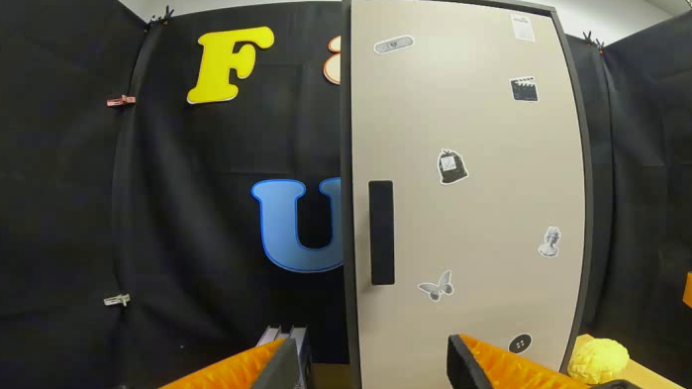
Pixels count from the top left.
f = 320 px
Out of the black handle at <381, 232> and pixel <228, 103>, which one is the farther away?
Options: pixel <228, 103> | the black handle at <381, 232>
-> pixel <228, 103>
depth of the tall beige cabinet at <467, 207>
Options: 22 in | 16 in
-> 16 in
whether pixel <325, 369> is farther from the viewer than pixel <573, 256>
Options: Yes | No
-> Yes
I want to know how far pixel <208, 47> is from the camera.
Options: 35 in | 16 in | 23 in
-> 35 in
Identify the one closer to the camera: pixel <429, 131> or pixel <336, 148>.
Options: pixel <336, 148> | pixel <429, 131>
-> pixel <429, 131>
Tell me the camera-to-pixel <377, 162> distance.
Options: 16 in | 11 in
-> 16 in
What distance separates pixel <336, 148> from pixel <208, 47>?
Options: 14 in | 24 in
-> 24 in
